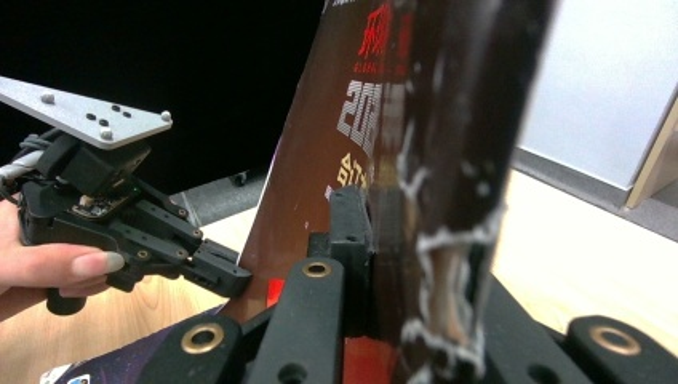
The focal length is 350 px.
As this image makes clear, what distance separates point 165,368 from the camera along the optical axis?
5.0cm

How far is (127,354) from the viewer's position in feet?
0.838

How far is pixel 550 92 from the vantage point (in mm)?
1387

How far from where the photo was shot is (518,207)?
415mm

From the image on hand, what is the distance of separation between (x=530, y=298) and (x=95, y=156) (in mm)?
346

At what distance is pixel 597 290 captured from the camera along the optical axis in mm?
309

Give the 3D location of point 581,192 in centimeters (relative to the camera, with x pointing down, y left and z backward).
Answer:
(0.4, -99.9, -141.4)

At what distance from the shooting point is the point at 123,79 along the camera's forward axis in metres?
1.084

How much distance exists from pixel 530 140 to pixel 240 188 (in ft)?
4.371

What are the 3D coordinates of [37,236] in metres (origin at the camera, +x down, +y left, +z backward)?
(0.024, 0.166, -0.191)

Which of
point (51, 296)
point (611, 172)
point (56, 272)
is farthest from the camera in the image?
point (611, 172)

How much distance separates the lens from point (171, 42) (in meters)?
1.102

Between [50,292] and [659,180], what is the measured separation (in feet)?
5.795

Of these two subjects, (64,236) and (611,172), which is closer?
(64,236)

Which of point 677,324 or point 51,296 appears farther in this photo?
point 677,324

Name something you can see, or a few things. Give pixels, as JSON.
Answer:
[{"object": "magazine", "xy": [320, 160]}]

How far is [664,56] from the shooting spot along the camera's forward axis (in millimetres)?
1069

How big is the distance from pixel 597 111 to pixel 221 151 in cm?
144.4
